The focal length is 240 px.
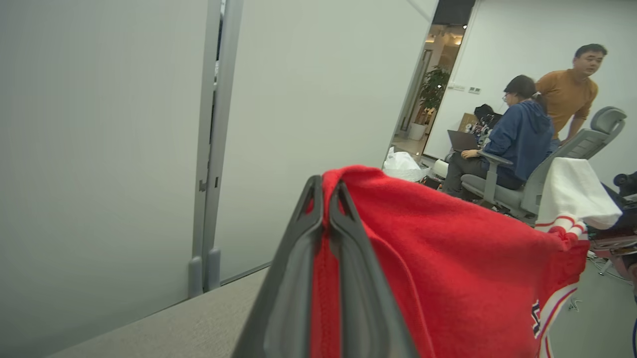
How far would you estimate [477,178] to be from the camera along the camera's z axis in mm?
1630

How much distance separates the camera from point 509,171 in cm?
152.2

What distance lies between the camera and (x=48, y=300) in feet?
1.53
